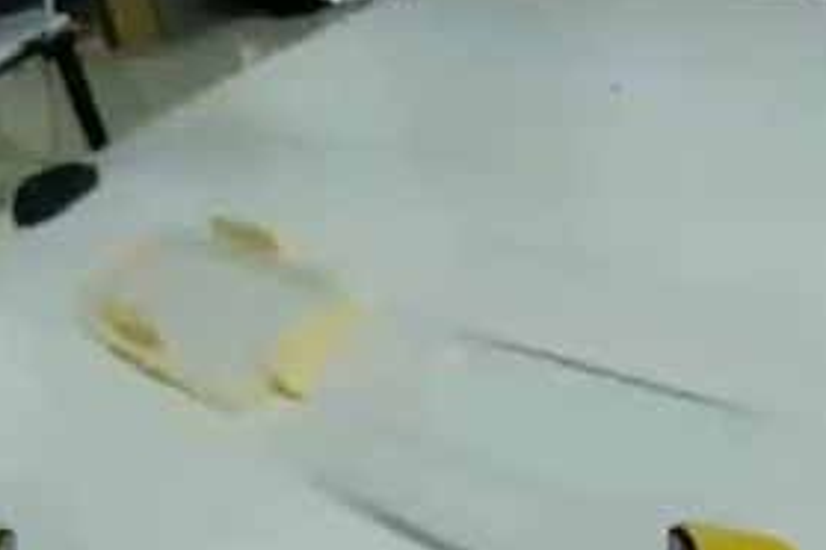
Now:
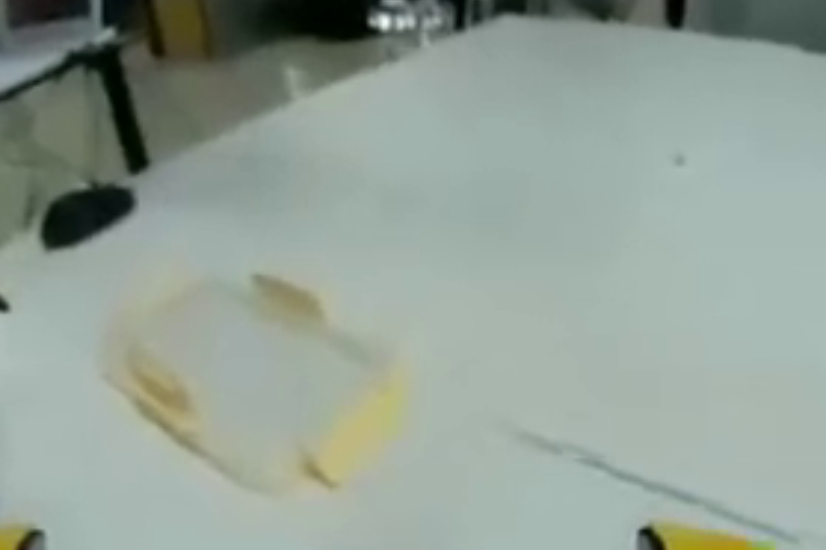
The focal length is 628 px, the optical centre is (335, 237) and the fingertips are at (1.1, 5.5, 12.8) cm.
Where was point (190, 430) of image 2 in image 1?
[161, 364]
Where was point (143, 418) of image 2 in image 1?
[116, 359]
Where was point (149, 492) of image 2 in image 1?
[125, 424]
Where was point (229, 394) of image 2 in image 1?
[195, 329]
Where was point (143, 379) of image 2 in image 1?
[115, 325]
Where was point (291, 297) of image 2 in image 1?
[249, 236]
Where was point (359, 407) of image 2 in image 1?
[318, 327]
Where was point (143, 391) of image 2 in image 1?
[115, 335]
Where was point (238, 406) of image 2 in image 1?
[204, 339]
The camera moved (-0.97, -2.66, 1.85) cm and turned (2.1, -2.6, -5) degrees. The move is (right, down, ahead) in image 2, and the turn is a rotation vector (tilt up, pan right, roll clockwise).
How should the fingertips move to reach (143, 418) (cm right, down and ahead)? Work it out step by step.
Match in image 1: (116, 359)
Lens distortion: too large to triangulate
Estimated depth ≈ 32.8 cm
Right of the camera ≈ -10.7 cm
Down from the camera ≈ 10.1 cm
Offset = (right, down, depth) - fingertips = (-10.7, 10.1, 32.8) - (1.1, 5.5, 12.8) = (-11.8, 4.6, 20.0) cm
Between the fingers? no
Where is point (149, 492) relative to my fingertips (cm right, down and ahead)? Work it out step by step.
Match in image 1: (125, 424)
Lens distortion: too large to triangulate
Estimated depth ≈ 28.0 cm
Right of the camera ≈ -9.1 cm
Down from the camera ≈ 12.5 cm
Offset = (right, down, depth) - fingertips = (-9.1, 12.5, 28.0) - (1.1, 5.5, 12.8) = (-10.2, 7.0, 15.2) cm
Between the fingers? no
